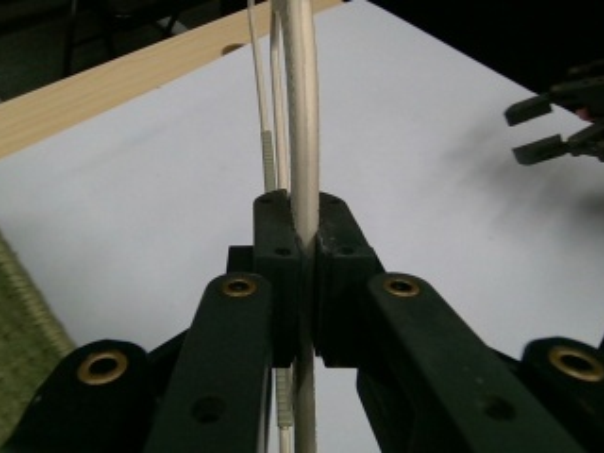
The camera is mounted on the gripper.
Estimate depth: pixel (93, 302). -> 30.8 centimeters
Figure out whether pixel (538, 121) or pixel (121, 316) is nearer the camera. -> pixel (121, 316)
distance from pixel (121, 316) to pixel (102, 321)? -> 1.4 centimeters
